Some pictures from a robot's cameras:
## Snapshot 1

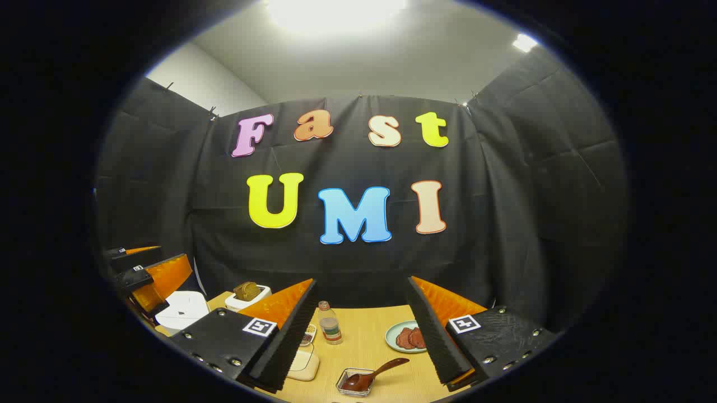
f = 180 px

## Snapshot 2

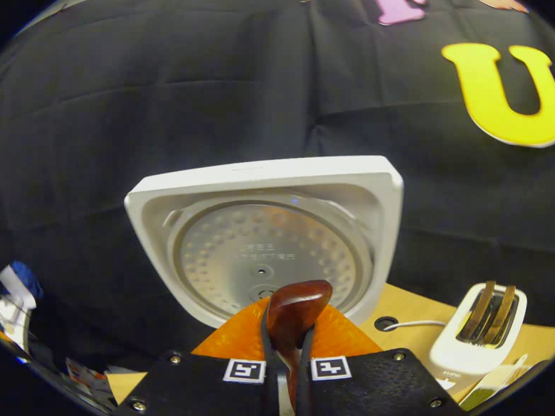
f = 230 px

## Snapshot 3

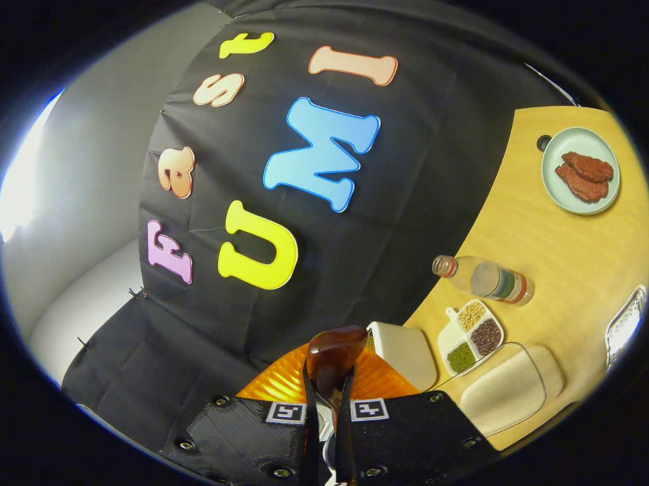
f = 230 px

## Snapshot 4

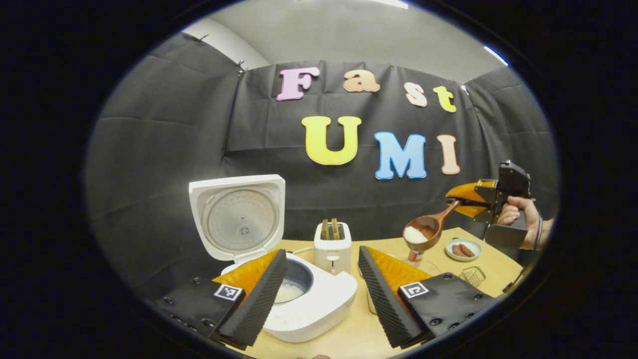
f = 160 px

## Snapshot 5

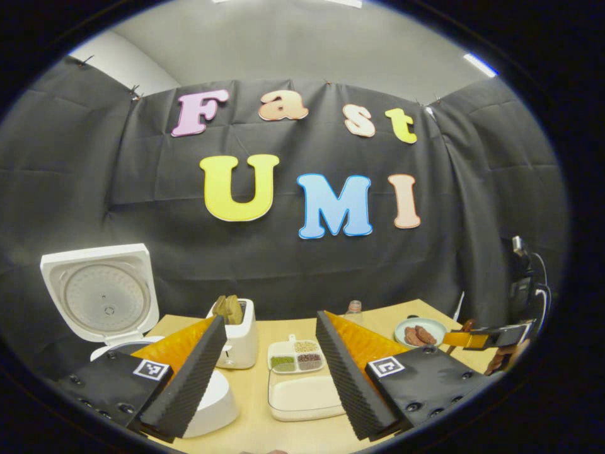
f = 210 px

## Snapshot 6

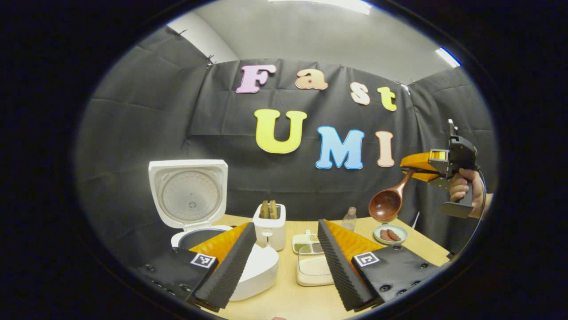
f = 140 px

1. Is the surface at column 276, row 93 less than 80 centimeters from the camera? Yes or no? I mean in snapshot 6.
No.
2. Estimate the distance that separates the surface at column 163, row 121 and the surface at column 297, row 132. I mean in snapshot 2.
~43 centimeters
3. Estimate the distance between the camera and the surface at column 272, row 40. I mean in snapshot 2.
It's about 59 centimeters away.
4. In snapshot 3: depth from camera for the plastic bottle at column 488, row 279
It's about 24 centimeters away.
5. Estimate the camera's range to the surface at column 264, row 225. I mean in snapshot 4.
I'd estimate 45 centimeters.
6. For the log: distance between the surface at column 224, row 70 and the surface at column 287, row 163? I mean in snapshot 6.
~109 centimeters
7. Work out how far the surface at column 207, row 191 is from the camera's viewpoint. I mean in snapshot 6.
41 centimeters from the camera.
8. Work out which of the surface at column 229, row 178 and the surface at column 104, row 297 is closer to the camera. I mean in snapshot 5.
The surface at column 104, row 297 sits closer.
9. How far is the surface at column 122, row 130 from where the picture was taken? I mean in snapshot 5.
The surface at column 122, row 130 sits about 67 centimeters away.
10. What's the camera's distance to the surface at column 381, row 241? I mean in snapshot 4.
Roughly 82 centimeters from the viewpoint.
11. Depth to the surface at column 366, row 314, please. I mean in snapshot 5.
Approximately 82 centimeters.
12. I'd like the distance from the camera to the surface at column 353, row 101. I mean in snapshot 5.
About 93 centimeters from the camera.
